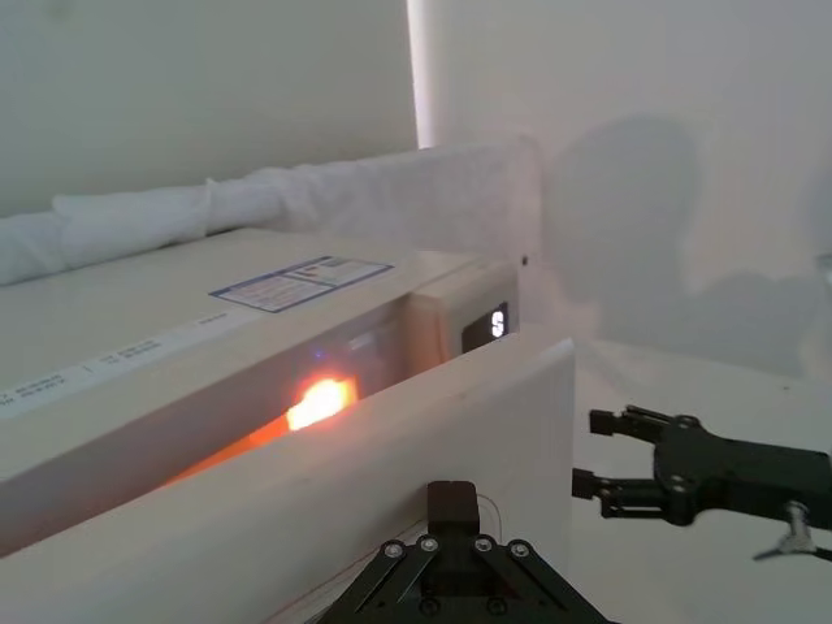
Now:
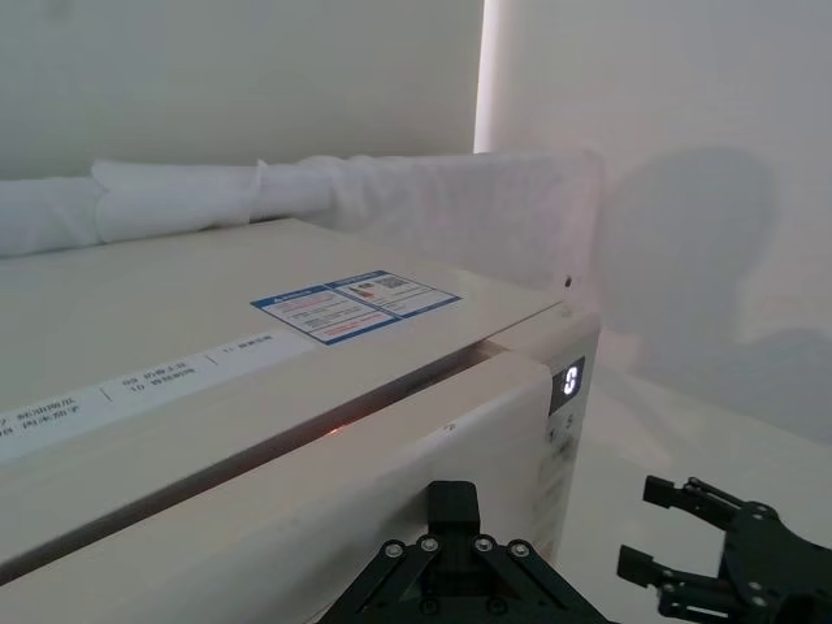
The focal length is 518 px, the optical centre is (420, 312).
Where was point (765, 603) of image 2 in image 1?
[683, 490]
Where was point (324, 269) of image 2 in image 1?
[274, 262]
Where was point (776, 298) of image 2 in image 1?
[714, 247]
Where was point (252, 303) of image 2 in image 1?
[210, 293]
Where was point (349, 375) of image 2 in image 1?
[292, 330]
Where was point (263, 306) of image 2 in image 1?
[219, 294]
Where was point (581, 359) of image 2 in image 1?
[504, 304]
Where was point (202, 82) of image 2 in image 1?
[145, 115]
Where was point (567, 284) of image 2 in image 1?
[524, 261]
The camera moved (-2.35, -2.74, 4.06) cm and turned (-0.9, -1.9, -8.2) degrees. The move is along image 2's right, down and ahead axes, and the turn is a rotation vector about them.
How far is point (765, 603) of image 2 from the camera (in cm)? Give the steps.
Match in image 1: (683, 490)
Lens distortion: small
Without the rotation = (683, 490) rotated by (0.9, 1.9, 8.2) degrees = (675, 521)
Shift in x = 675 - 765 = -90 px
Pixels from centre = 675 - 420 = 255 px
Depth = (focal length * move right - pixels from centre * move ahead) / shift = (518 * (-2.35) - 255 * 4.06) / (-90) = (-1217.3 - 1035.3) / (-90) = -2252.6 / (-90) = 25.0 cm
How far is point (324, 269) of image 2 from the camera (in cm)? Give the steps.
Match in image 1: (274, 262)
Lens distortion: small
Without the rotation = (274, 262) rotated by (0.9, 1.9, 8.2) degrees = (301, 235)
Shift in y = 235 - 269 = -34 px
Pixels from centre = 235 - 312 = -77 px
Depth = (focal length * move down - pixels from centre * move ahead) / shift = (518 * (-2.74) - (-77) * 4.06) / (-34) = (-1419.32 - (-312.62)) / (-34) = -1106.7 / (-34) = 32.6 cm
